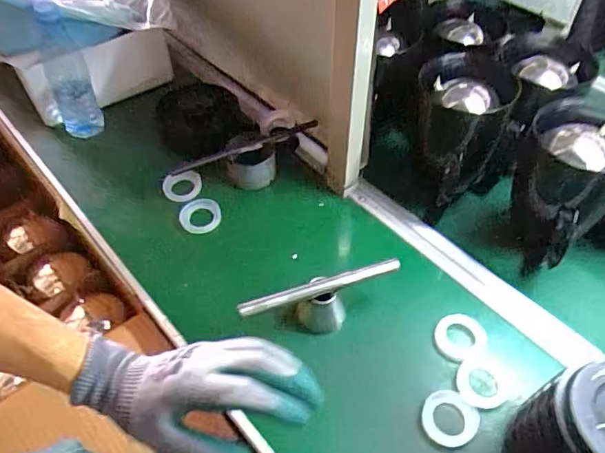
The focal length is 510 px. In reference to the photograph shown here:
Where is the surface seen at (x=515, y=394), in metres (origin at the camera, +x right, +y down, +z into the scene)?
(0.241, 0.190, 0.576)

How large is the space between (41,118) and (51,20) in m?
0.190

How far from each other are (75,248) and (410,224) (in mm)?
528

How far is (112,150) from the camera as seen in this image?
887 mm

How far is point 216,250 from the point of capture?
735 millimetres

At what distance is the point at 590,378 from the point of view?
1.529 feet

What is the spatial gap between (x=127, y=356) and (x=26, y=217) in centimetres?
54.9

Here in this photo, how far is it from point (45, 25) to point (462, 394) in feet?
2.596

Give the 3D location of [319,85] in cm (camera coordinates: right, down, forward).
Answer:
(3.3, -27.5, 99.0)

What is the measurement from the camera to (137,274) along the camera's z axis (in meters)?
0.694

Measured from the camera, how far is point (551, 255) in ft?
2.101

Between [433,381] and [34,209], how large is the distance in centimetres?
70.1

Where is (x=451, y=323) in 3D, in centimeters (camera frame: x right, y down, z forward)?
(18.6, 12.1, 63.4)

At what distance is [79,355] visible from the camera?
16.15 inches

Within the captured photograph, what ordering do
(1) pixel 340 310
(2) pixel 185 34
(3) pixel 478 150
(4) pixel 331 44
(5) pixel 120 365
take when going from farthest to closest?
(2) pixel 185 34 → (4) pixel 331 44 → (3) pixel 478 150 → (1) pixel 340 310 → (5) pixel 120 365

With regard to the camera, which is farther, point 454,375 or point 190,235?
point 190,235

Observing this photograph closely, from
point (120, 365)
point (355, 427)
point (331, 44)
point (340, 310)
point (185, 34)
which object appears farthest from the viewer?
point (185, 34)

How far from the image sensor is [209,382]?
1.219ft

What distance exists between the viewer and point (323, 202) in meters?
0.778

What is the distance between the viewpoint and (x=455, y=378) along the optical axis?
0.595 m

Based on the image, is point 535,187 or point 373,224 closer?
point 535,187

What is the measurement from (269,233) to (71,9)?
0.453 metres

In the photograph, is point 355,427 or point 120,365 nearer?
point 120,365
